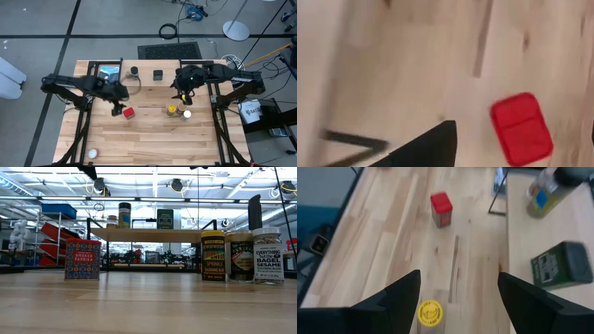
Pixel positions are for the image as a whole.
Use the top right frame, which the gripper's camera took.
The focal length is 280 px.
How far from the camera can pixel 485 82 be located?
0.35 m

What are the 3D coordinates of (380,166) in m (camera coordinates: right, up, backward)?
(-0.015, -0.020, -0.072)

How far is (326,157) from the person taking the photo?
36.9 centimetres

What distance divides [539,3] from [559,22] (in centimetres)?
3.6

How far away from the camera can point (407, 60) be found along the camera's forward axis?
0.37 m

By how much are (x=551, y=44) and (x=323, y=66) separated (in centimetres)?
29.1

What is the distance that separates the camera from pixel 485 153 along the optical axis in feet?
1.11

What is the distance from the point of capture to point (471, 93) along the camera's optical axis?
34.8 centimetres

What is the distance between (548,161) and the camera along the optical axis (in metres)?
0.32

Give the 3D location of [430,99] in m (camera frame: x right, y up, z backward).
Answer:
(-0.017, -0.020, -0.356)

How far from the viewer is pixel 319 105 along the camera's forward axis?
1.244ft

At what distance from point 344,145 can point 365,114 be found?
0.04 meters

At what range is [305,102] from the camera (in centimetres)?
38.3

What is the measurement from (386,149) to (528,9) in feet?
0.82

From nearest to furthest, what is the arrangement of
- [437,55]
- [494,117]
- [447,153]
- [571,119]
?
1. [447,153]
2. [494,117]
3. [571,119]
4. [437,55]

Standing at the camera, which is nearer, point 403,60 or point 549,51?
point 549,51

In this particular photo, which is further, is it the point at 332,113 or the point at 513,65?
the point at 332,113

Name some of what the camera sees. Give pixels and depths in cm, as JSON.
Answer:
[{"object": "tin", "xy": [521, 138], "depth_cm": 25.3}]
